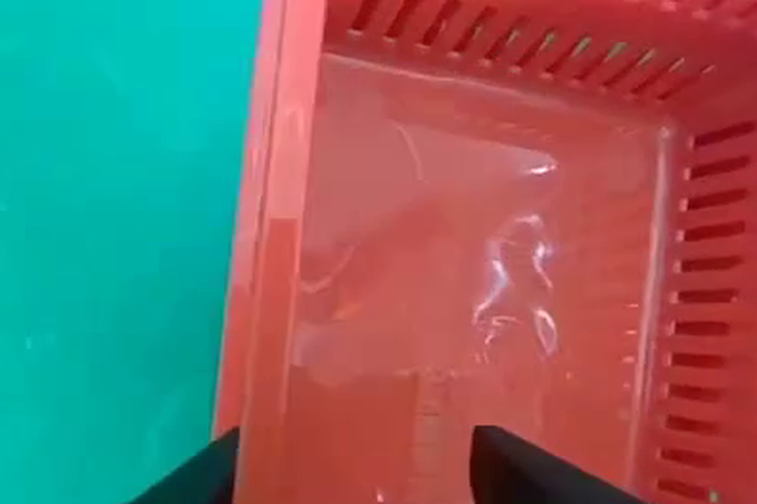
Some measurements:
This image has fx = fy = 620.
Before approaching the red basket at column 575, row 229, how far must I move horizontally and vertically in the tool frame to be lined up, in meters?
0.060 m right and 0.027 m up
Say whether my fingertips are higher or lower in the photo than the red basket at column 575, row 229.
lower
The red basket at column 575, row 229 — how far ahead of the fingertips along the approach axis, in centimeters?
about 6.6 cm
